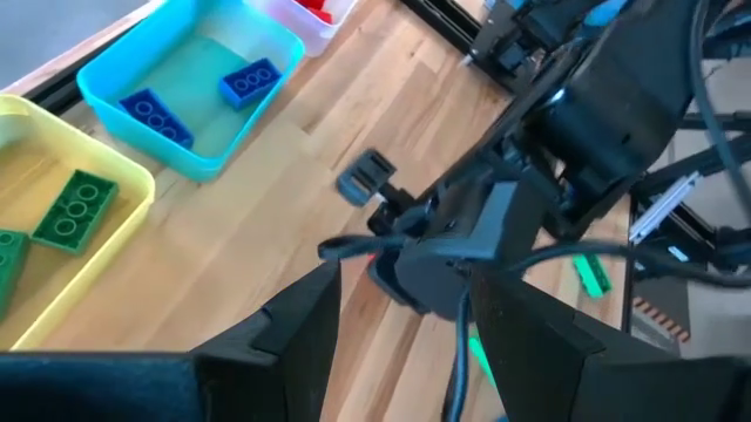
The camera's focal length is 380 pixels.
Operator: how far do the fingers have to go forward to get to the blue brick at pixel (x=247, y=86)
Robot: about 33.2 cm
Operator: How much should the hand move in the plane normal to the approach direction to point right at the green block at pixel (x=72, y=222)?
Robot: left: 24.9 cm, down: 5.0 cm
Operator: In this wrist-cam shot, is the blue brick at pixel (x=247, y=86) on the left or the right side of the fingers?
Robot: left
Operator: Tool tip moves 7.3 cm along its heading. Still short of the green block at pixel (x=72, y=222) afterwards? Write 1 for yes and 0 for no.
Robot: 1
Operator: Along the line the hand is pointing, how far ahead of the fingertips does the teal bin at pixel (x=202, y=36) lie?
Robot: about 37.4 cm
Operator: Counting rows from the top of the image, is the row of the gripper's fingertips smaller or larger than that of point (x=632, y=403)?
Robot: smaller
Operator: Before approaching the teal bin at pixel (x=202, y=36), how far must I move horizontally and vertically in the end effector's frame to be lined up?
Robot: left: 21.1 cm, up: 9.9 cm
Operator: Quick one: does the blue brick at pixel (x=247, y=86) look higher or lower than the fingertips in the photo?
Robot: higher
